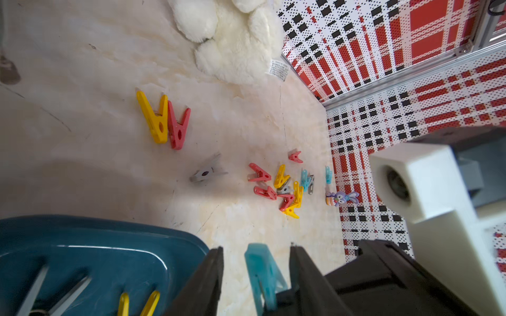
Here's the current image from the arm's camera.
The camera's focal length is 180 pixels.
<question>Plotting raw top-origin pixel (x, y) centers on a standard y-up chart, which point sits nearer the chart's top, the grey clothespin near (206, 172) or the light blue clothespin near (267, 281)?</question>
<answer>the light blue clothespin</answer>
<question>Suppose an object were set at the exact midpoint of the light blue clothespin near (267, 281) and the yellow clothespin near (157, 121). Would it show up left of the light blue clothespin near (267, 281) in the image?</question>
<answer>yes</answer>
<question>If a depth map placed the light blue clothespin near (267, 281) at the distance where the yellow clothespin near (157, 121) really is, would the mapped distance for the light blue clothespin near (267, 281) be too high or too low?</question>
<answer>too high</answer>
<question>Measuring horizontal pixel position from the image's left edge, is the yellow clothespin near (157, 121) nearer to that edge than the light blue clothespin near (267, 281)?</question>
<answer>yes</answer>
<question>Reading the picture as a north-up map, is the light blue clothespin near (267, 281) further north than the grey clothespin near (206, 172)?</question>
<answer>no</answer>
